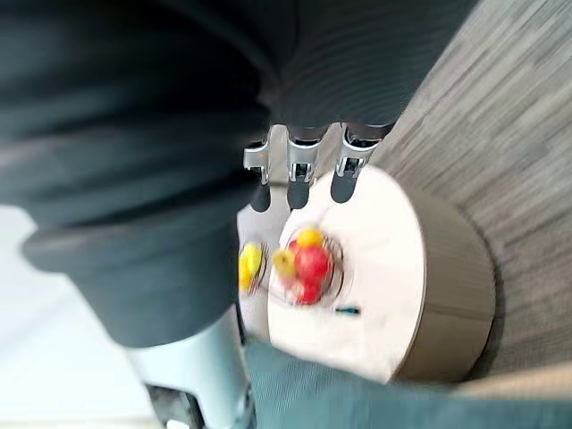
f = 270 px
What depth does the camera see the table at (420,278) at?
approx. 0.450 m
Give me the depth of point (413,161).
approx. 0.793 m
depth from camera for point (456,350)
approx. 0.508 m
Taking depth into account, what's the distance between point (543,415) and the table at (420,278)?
approx. 0.329 m
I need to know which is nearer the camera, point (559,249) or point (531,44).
point (559,249)
